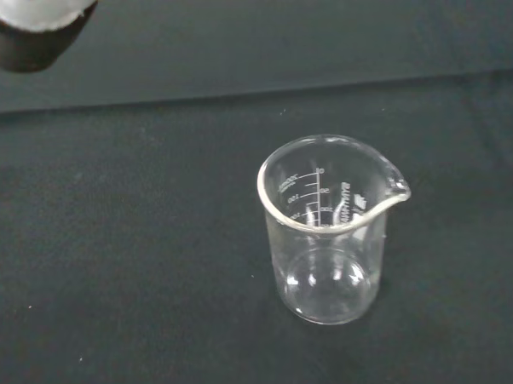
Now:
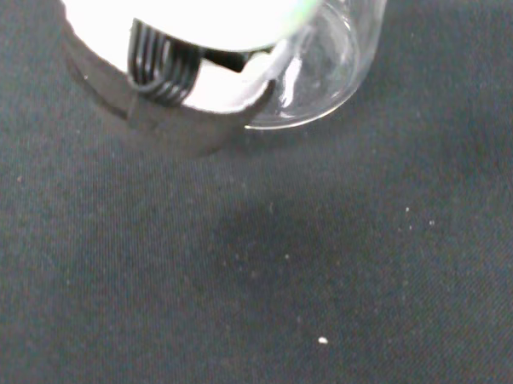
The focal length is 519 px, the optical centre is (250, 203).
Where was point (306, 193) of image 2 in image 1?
[338, 362]
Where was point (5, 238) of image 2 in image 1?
[202, 369]
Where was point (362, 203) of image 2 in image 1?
[365, 370]
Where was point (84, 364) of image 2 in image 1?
out of view
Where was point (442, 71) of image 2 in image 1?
[412, 305]
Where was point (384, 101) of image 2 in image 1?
[381, 318]
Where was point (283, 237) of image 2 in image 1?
[326, 383]
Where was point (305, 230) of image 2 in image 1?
[336, 380]
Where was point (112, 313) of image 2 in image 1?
out of view
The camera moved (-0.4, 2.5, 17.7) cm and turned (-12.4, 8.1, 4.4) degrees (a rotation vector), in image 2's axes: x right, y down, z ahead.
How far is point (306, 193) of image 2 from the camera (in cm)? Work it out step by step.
Same point in image 1: (338, 362)
Lens distortion: small
Without the rotation = (338, 362) rotated by (12.4, -8.1, -4.4) degrees = (269, 240)
Shift in y = 240 − 193 = 47 px
Pixels from centre = 240 − 203 = 37 px
Depth = (focal length × move down − pixels from centre × move ahead) ÷ shift = (519 × 2.5 − 37 × 17.7) ÷ 47 = (1297.5 − 654.9) ÷ 47 = 642.6 ÷ 47 = 13.7 cm
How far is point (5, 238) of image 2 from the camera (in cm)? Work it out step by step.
Same point in image 1: (202, 369)
Lens distortion: small
Without the rotation = (202, 369) rotated by (12.4, -8.1, -4.4) degrees = (139, 259)
Shift in x = 139 − 5 = 134 px
Pixels from centre = 139 − 250 = -111 px
Depth = (focal length × move right − pixels from centre × move ahead) ÷ shift = (519 × (-0.4) − (-111) × 17.7) ÷ 134 = (-207.6 − (-1964.7)) ÷ 134 = 1757.1 ÷ 134 = 13.1 cm
